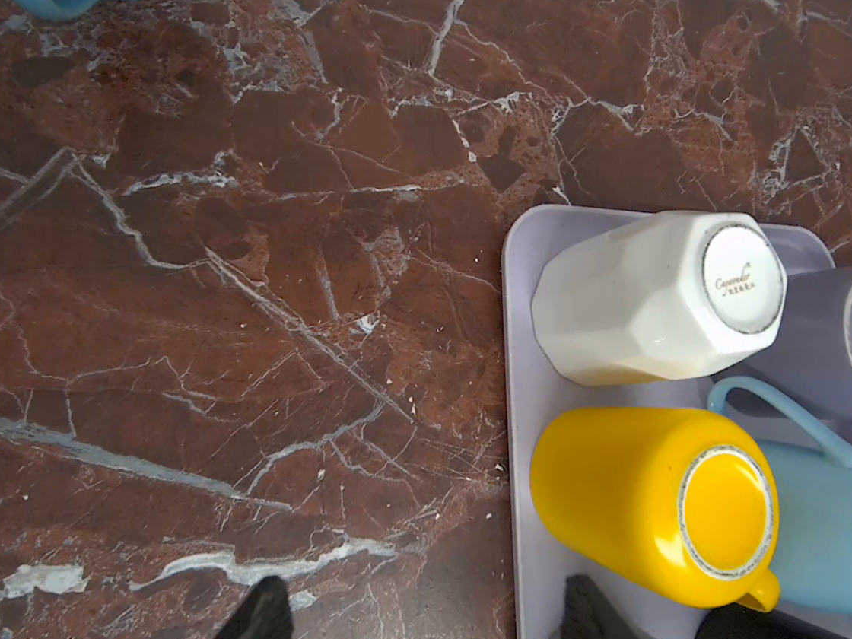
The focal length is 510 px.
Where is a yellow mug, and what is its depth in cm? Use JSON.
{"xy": [655, 494], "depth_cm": 21.4}
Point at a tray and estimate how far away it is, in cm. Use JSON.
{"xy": [548, 228], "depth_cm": 32.1}
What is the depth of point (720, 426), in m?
0.227
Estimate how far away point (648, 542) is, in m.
0.213
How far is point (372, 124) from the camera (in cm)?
30.7
